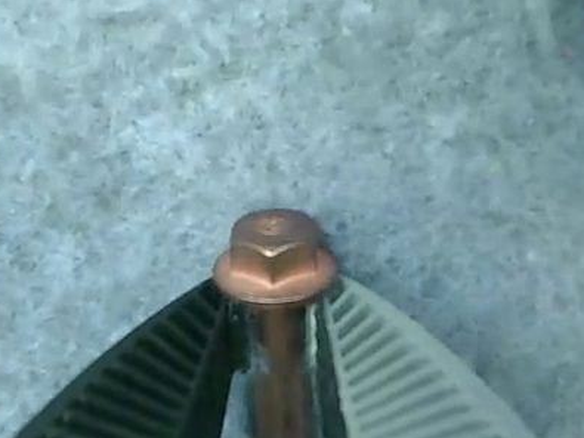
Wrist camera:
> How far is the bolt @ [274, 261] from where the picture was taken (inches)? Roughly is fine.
4 inches
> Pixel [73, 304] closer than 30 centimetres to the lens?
yes
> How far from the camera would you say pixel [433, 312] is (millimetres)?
123 millimetres
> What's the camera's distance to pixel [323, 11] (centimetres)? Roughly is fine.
10 centimetres
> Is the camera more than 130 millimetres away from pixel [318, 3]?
no
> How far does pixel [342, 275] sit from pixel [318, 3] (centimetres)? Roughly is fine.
5 centimetres
